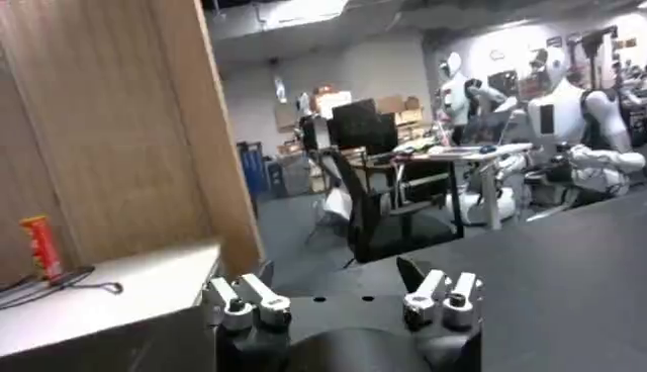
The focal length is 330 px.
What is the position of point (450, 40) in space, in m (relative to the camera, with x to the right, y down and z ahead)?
(2.519, -2.835, 6.474)

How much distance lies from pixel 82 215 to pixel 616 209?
164.3 centimetres

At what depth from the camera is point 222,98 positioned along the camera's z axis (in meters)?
0.979

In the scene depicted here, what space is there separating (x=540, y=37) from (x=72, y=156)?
7.645m

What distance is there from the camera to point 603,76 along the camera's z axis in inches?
89.05

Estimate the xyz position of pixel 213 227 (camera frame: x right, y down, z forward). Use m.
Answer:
(-0.455, 0.176, 1.411)

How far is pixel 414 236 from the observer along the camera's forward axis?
171.4 centimetres

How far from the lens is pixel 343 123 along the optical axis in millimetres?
2538

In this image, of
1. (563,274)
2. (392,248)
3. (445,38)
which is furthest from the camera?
(445,38)

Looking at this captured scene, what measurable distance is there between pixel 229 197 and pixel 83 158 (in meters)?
0.620

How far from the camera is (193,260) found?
3.295 feet

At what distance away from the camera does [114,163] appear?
1297 millimetres

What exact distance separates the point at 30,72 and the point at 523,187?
3690 millimetres

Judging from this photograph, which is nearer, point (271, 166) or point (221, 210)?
point (221, 210)

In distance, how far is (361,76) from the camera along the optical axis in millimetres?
6743

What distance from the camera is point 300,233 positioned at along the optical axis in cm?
413.6

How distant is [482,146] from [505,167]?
1.149ft

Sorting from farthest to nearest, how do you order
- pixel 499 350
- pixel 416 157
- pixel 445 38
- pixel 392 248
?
1. pixel 445 38
2. pixel 416 157
3. pixel 392 248
4. pixel 499 350

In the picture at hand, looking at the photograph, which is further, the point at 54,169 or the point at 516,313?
the point at 54,169

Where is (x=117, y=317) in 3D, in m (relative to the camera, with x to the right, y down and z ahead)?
(-0.432, 0.279, 0.702)

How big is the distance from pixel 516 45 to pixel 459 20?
1191 millimetres

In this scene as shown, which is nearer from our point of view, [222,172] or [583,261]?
[583,261]

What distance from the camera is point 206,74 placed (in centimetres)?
99.0
